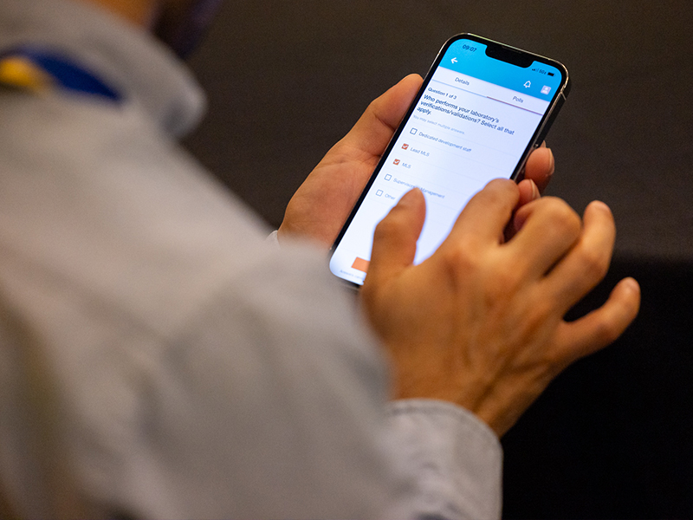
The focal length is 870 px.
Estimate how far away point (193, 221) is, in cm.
23.1
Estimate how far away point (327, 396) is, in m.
0.229
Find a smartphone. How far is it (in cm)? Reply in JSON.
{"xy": [456, 141], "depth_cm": 39.3}
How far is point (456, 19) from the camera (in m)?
0.515
